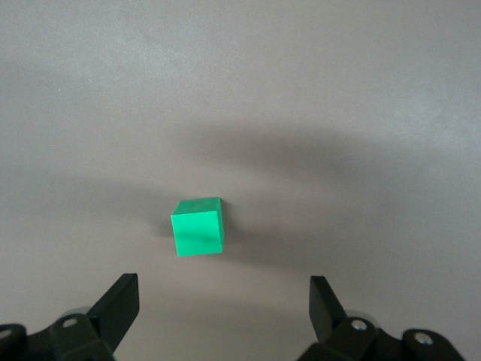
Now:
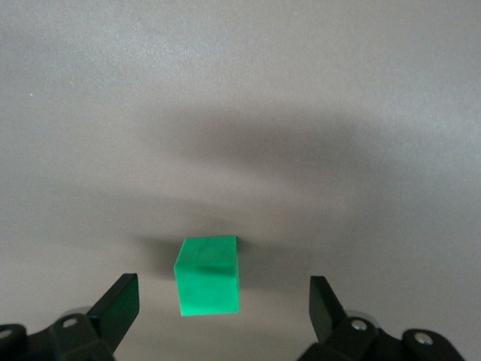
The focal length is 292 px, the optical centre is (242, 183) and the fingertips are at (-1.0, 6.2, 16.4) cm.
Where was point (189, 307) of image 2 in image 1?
[183, 249]
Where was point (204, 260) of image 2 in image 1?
[194, 211]
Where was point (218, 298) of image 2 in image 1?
[205, 241]
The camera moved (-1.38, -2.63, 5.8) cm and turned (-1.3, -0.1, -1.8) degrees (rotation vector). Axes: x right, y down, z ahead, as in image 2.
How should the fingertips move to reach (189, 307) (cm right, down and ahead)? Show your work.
Match in image 1: (183, 249)
Lens distortion: small
Without the rotation = (183, 249) rotated by (1.3, 0.1, 1.8) degrees = (182, 240)
Parallax in y = 240 - 307 = -67 px
Pixels from centre = 240 - 183 = 57 px
Depth = (focal length * move down - pixels from centre * move ahead) / parallax = (292 * (-2.63) - 57 * 5.8) / (-67) = (-767.96 - 330.6) / (-67) = -1098.56 / (-67) = 16.4 cm
Right of the camera = (x - centre x) * depth / focal length = (189 - 242) * 16.4 / 292 = -3.0 cm
Down from the camera = (y - centre y) * depth / focal length = (307 - 183) * 16.4 / 292 = 7.0 cm
From the fingertips = (right, down, depth) - fingertips = (-3.0, 7.0, 16.4) - (-1.0, 6.2, 16.4) = (-2.0, 0.8, 0.0) cm
Between the fingers? maybe
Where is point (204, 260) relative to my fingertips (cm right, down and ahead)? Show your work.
Match in image 1: (194, 211)
Lens distortion: small
Without the rotation = (194, 211) rotated by (1.3, 0.1, 1.8) degrees = (194, 203)
Parallax in y = 203 - 260 = -57 px
Pixels from centre = 203 - 183 = 20 px
Depth = (focal length * move down - pixels from centre * move ahead) / parallax = (292 * (-2.63) - 20 * 5.8) / (-57) = (-767.96 - 116) / (-57) = -883.96 / (-57) = 15.5 cm
Right of the camera = (x - centre x) * depth / focal length = (204 - 242) * 15.5 / 292 = -2.0 cm
Down from the camera = (y - centre y) * depth / focal length = (260 - 183) * 15.5 / 292 = 4.1 cm
From the fingertips = (right, down, depth) - fingertips = (-2.0, 4.1, 15.5) - (-1.0, 6.2, 16.4) = (-1.0, -2.1, -0.9) cm
Between the fingers? no
